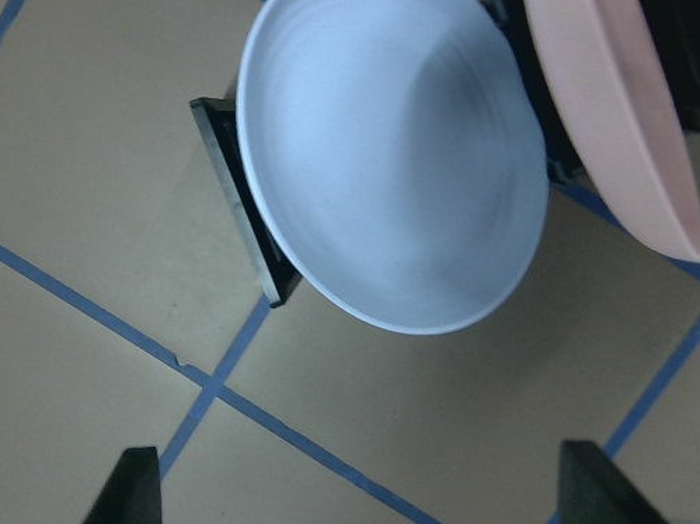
From the fingertips, how would one move along the gripper's axes to arrive at the plate located at (392, 142), in centimeters? right: 3.7 cm, up: 8.2 cm, forward: 21.1 cm
